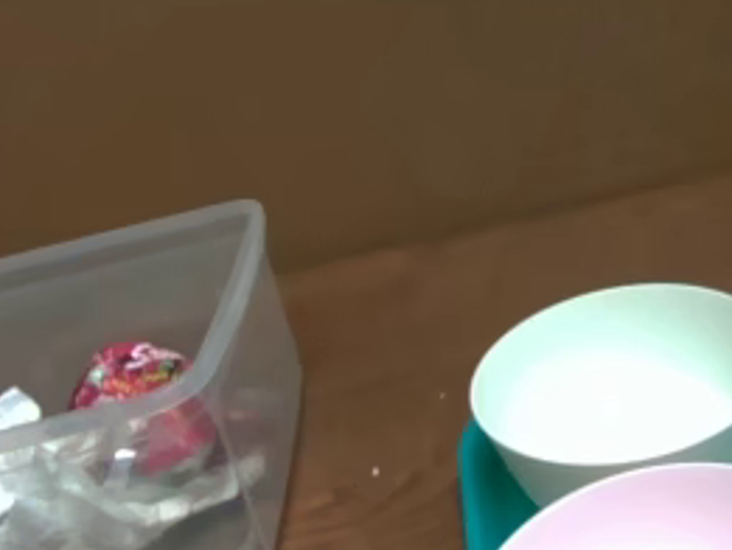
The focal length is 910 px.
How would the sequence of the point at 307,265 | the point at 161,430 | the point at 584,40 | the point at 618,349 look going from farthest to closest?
the point at 307,265, the point at 584,40, the point at 618,349, the point at 161,430

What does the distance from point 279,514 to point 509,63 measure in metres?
0.324

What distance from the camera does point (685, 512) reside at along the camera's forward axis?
0.272 meters

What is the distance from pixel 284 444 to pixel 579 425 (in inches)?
5.38

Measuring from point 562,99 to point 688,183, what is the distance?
0.104 meters

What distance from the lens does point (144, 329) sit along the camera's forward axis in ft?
1.661

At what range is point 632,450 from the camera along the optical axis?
35.7 cm

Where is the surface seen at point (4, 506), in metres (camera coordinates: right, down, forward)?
(-0.128, 0.084, 0.350)

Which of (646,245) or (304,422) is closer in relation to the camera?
(304,422)

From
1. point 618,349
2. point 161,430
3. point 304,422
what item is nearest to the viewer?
point 161,430

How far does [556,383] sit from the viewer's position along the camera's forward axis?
14.96 inches

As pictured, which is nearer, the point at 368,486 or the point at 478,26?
the point at 368,486

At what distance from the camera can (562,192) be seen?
0.610 meters

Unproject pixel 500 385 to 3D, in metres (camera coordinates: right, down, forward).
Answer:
(0.055, 0.045, 0.364)

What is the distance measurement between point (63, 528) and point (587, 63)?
40.1 centimetres

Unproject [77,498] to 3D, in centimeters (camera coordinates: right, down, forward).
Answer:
(-10.2, 8.1, 34.8)

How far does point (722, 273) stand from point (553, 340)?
5.84 inches

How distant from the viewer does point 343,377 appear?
0.496 meters

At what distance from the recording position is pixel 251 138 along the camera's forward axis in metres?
0.619

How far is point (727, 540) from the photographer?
266mm

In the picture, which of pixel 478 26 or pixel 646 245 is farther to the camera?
pixel 478 26

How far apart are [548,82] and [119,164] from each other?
0.932ft

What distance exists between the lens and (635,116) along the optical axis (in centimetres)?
58.2
